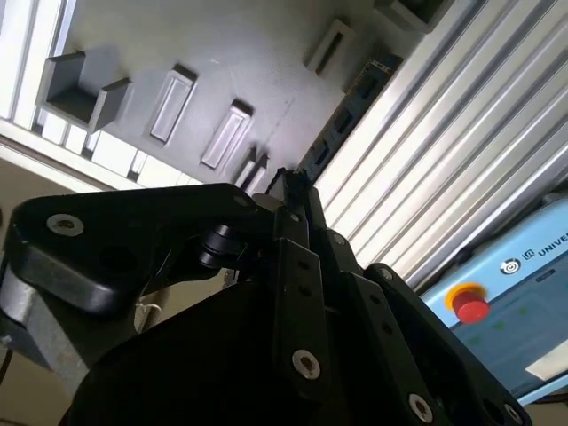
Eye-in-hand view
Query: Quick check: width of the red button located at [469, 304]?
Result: Approximately 2.8 cm.
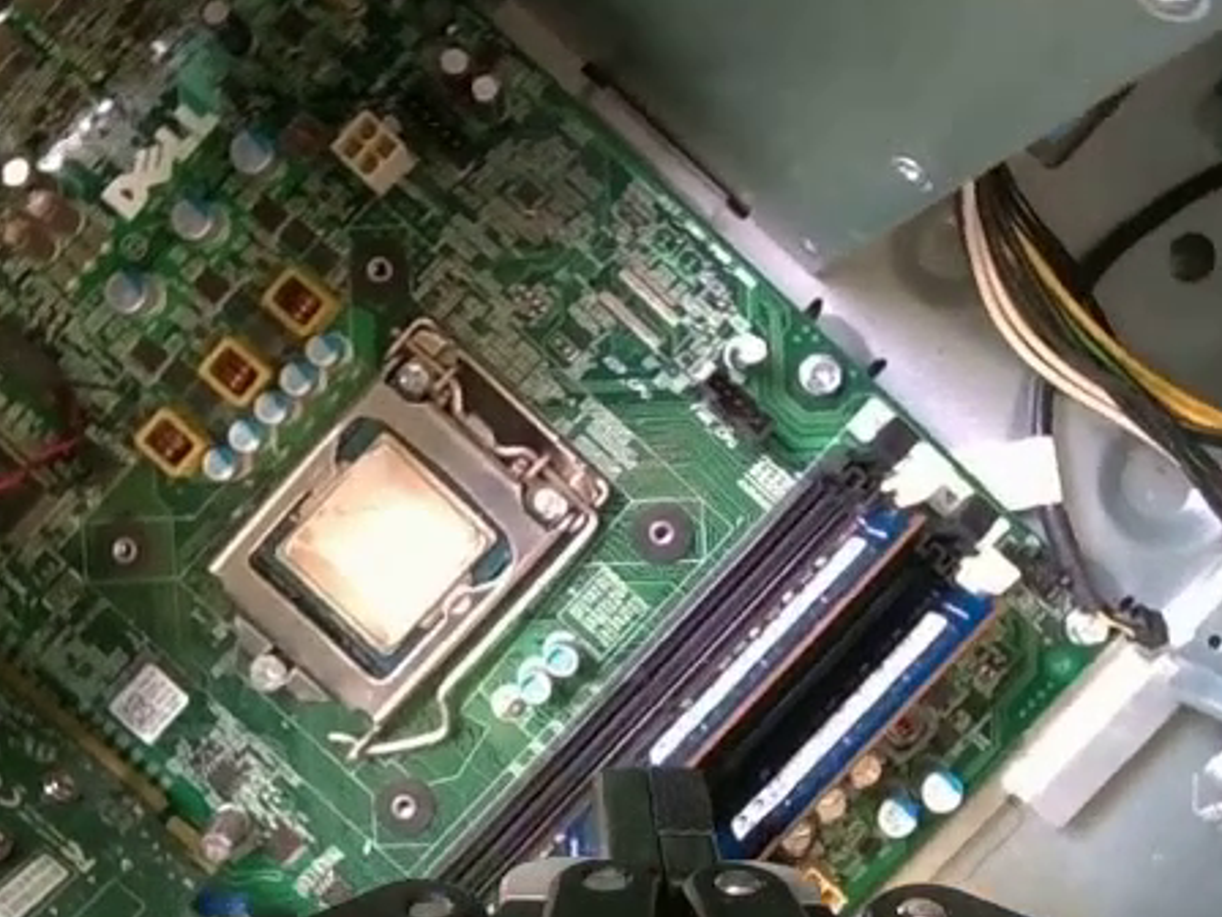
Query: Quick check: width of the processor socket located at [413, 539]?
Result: Approximately 6.7 cm.
